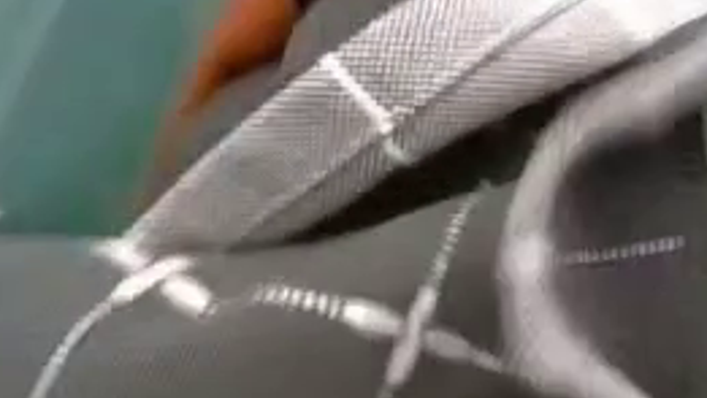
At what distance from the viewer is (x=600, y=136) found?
0.10 metres

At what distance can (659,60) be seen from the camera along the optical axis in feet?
0.33

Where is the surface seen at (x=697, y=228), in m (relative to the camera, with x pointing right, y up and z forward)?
(0.041, -0.003, 0.101)

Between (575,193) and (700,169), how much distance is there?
16mm

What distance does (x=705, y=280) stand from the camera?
9.9 centimetres

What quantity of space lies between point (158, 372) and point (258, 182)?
2.7cm

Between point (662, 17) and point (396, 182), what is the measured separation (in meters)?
0.04

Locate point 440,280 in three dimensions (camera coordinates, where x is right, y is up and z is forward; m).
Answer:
(0.011, -0.010, 0.106)

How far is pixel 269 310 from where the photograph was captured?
113 millimetres

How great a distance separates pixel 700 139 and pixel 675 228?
0.45 inches

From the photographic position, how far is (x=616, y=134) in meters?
0.10

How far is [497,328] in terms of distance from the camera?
10.2cm

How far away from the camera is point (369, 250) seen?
113 millimetres

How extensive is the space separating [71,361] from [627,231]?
0.07m

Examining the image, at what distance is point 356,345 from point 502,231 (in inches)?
0.89

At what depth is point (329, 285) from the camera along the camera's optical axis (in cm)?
11.2

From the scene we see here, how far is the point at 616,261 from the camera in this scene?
0.336 ft

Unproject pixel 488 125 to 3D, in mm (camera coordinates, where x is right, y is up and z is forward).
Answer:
(17, 9, 112)
